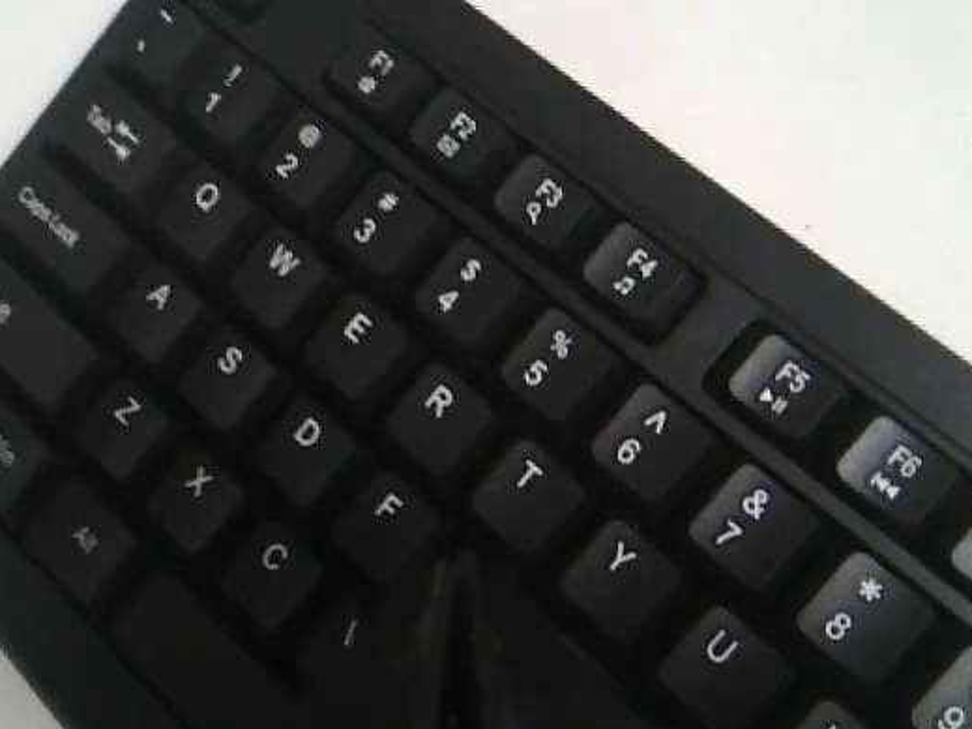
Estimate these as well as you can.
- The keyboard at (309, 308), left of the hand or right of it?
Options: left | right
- left
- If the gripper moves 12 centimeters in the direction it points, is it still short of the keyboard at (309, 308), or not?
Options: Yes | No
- No
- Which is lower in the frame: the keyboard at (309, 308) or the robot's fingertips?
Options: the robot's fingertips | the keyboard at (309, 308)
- the robot's fingertips
